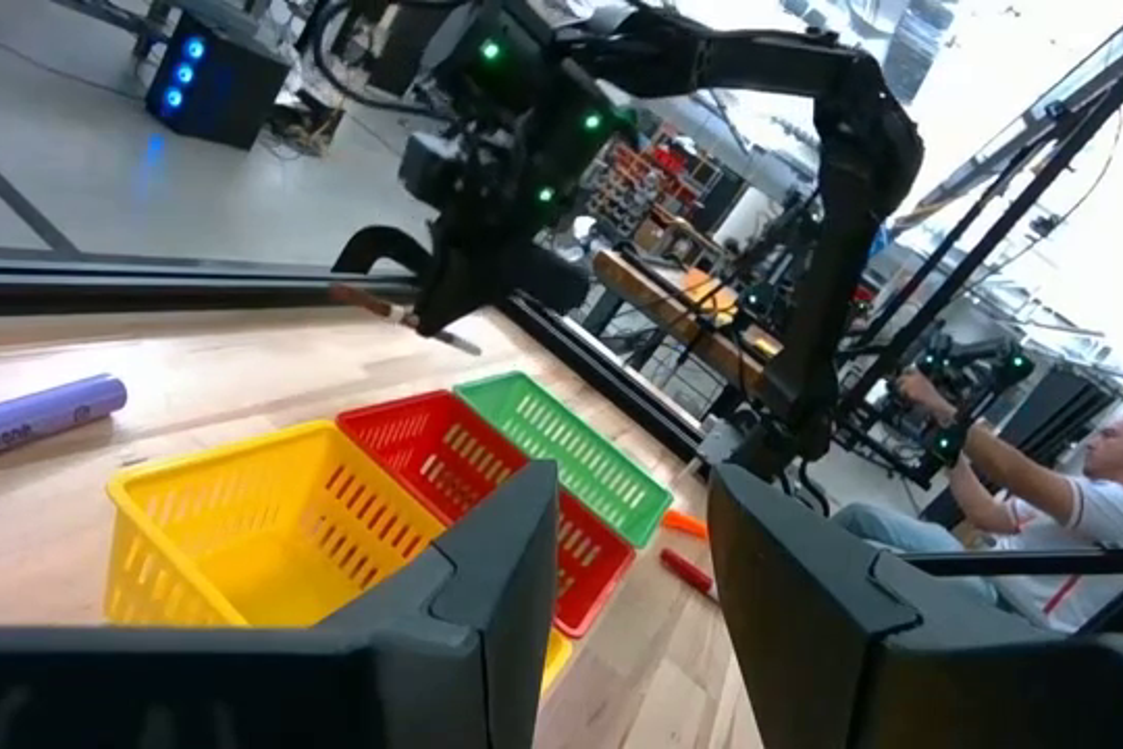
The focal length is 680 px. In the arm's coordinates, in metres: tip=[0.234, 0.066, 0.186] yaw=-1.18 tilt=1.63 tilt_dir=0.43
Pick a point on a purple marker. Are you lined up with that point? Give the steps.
Purple marker: at (9, 423)
Spot straight below the gripper: below the picture
Gap right in the picture ≈ -0.172 m
Gap up in the picture ≈ 0.145 m
Picture right, in the arm's axes = (cos(yaw), sin(yaw)) = (cos(-1.18), sin(-1.18)) = (0.381, -0.925)
Picture up, in the arm's axes = (-sin(yaw), cos(yaw)) = (0.925, 0.381)
Move = gap right * picture right + gap up * picture up = -0.172 * (0.381, -0.925) + 0.145 * (0.925, 0.381) = (0.069, 0.214) m
Goal = tip + move = (0.234, 0.066) + (0.069, 0.214) = (0.303, 0.280) m
Distance to move = sqrt(0.069^2 + 0.214^2) = 0.225 m
Lined up (within 0.02 m)? 0.225 >= 0.02, so no
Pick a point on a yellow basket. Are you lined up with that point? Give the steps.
Yellow basket: at (256, 519)
Spot straight below the gripper: below the picture
Gap right in the picture ≈ -0.075 m
Gap up in the picture ≈ 0.163 m
Picture right, in the arm's axes = (cos(yaw), sin(yaw)) = (cos(-1.18), sin(-1.18)) = (0.381, -0.925)
Picture up, in the arm's axes = (-sin(yaw), cos(yaw)) = (0.925, 0.381)
Move = gap right * picture right + gap up * picture up = -0.075 * (0.381, -0.925) + 0.163 * (0.925, 0.381) = (0.122, 0.131) m
Goal = tip + move = (0.234, 0.066) + (0.122, 0.131) = (0.356, 0.197) m
Distance to move = sqrt(0.122^2 + 0.131^2) = 0.179 m
Lined up (within 0.02 m)? 0.179 >= 0.02, so no
